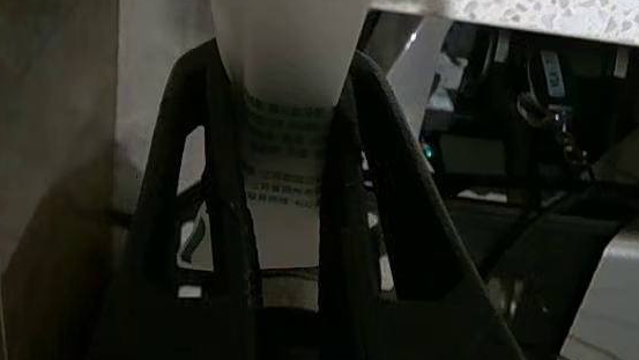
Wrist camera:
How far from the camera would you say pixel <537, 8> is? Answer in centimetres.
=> 27.0 centimetres, roughly.
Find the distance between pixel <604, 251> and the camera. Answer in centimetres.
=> That's 41.8 centimetres.
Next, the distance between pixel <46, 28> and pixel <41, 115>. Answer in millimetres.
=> About 109 millimetres apart.
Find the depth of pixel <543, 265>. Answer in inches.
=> I'd estimate 17.0 inches.
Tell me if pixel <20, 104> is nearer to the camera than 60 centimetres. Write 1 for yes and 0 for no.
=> 0
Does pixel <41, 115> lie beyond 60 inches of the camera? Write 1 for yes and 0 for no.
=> 0
